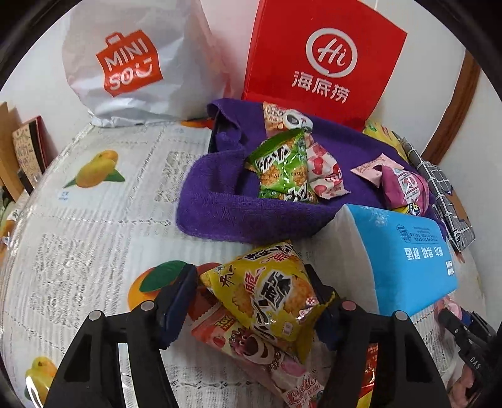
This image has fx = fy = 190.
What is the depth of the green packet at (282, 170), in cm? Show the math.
Actual span ≈ 4.1 cm
Edges: (258, 175), (307, 165)
Apparent span = √((307 - 258)² + (175 - 165)²) = 50 px
Distance from the camera = focal length · actual span / apparent span = 190 · 4.1 / 50 = 15.6 cm
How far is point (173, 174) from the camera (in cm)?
18.1
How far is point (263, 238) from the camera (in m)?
0.140
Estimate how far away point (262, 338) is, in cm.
8.6
